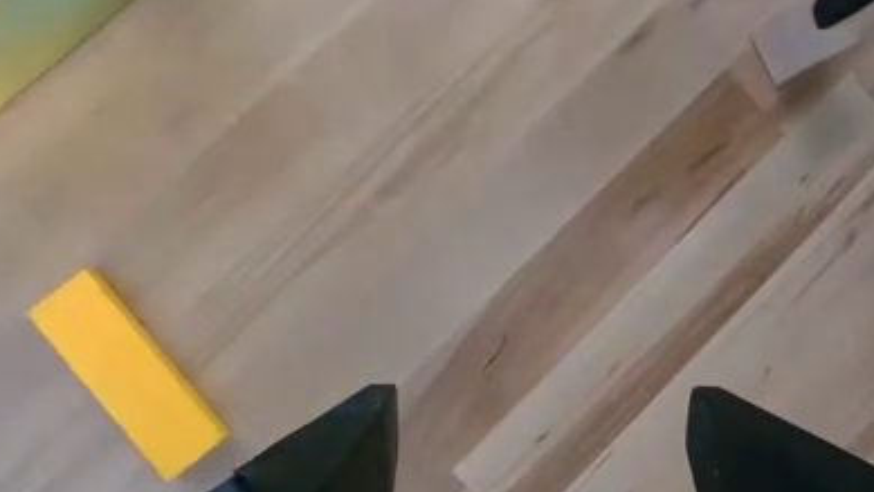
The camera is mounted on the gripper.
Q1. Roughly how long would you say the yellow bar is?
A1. 9.0cm.

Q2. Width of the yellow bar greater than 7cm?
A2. No.

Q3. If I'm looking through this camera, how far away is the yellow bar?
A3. 29.5cm.

